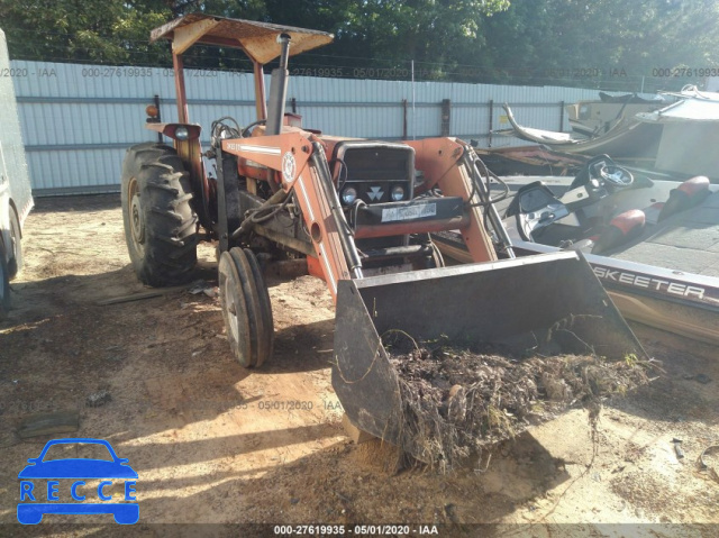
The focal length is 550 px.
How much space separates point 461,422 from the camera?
2.44m

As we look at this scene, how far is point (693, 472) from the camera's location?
9.59 ft

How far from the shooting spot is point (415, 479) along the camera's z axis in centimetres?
281

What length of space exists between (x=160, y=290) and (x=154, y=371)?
1864mm

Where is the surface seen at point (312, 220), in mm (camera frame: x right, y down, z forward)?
(-279, -289, 3322)

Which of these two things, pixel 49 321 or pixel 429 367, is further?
pixel 49 321

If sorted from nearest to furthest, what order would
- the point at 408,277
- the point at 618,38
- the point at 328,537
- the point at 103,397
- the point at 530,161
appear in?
the point at 328,537 < the point at 408,277 < the point at 103,397 < the point at 530,161 < the point at 618,38

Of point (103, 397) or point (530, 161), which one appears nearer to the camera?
point (103, 397)

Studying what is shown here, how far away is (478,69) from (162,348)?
19.0m

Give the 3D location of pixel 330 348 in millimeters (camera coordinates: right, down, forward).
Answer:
(-232, 646, 4496)

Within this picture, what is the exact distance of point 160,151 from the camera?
5348 millimetres

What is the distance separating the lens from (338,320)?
2.73m

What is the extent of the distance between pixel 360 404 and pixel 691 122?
6333 millimetres

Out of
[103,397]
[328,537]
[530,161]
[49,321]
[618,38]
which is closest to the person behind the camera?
[328,537]

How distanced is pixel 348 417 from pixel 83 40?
1279 cm

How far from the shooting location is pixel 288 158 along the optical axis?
140 inches

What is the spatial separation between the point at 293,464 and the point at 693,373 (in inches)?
119

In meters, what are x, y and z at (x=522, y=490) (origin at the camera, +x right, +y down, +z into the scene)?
(0.82, 1.11, 2.77)

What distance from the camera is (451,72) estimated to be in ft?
64.2

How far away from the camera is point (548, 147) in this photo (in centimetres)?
948

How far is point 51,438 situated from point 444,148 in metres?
3.17

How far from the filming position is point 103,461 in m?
2.98

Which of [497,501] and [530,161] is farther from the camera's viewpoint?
[530,161]
